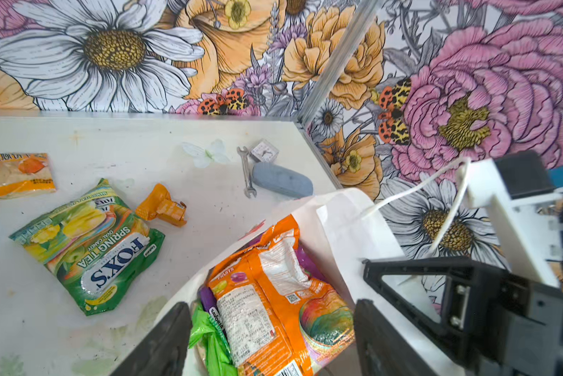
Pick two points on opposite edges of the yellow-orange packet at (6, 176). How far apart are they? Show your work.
Physical size ≈ 6.4 cm
Endpoints: (3, 153), (9, 197)
Size in pixels = √((9 - 3)² + (197 - 153)²) = 44 px
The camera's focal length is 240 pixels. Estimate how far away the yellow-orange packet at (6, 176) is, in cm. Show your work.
Distance from the camera = focal length · physical size / size in pixels = 240 · 6.4 / 44 = 34.9 cm
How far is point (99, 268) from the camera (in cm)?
33.2
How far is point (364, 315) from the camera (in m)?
0.090
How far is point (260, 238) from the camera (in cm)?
24.3
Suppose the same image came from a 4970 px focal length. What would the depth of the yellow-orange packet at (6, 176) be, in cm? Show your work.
Distance from the camera = focal length · physical size / size in pixels = 4970 · 6.4 / 44 = 722.9 cm
